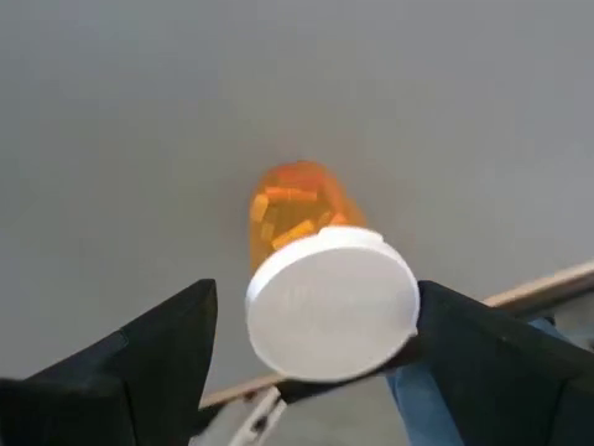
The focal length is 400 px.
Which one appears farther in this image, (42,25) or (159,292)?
(159,292)

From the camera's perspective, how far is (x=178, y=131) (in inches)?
5.33

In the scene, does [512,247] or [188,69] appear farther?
[512,247]

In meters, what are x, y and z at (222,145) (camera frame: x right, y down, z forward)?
(-0.026, -0.027, 0.140)

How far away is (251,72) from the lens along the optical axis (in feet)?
0.425

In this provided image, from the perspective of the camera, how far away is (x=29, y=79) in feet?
0.394

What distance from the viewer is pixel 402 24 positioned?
130 mm

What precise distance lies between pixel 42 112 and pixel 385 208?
12.7 centimetres

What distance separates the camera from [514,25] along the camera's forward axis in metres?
0.136

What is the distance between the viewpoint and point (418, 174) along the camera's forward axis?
15.8 centimetres

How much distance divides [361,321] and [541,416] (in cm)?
4.9

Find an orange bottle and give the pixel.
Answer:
(300, 211)

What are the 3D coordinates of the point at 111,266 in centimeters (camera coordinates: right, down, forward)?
(-7.4, 1.8, 15.7)

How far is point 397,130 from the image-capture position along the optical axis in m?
0.148

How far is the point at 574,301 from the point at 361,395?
12.1cm

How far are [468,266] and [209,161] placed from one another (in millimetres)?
125

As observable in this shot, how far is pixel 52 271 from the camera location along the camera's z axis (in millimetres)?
154

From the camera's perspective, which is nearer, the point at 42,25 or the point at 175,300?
the point at 175,300
